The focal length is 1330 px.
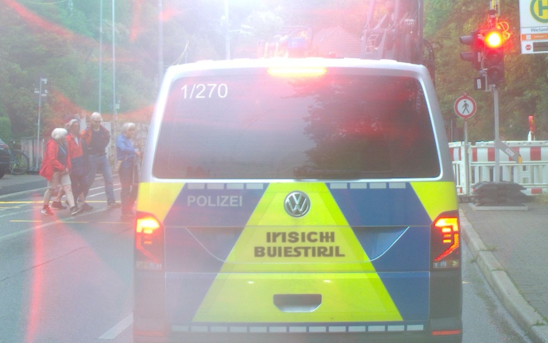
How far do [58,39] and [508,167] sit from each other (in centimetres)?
2434

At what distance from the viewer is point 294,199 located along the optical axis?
6.98 m

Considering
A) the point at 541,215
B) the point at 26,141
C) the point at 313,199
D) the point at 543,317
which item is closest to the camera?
the point at 313,199

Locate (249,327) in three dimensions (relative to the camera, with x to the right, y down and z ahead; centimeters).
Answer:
(-13, 81, 700)

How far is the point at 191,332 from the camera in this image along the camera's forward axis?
7046mm

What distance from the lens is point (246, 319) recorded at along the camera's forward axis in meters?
7.04

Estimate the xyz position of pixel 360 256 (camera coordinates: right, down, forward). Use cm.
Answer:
(46, 44, 701)

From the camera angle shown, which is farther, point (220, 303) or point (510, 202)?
point (510, 202)

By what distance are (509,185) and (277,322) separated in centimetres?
1754

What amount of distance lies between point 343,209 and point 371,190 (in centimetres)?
18

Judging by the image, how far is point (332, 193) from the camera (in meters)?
7.00

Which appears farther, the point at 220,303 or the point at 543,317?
the point at 543,317

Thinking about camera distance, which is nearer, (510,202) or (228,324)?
(228,324)

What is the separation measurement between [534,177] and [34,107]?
22.4 meters

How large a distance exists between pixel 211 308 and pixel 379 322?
883 mm

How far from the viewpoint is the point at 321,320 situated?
6990 mm

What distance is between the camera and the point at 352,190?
698 centimetres

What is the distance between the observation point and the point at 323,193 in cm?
699

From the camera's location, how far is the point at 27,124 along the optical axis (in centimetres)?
4412

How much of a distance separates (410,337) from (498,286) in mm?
6555

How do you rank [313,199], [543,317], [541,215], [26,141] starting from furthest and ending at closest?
[26,141], [541,215], [543,317], [313,199]

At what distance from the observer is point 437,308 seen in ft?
23.0

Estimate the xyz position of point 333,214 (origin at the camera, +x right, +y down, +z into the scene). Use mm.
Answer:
(315, 222, 7011)
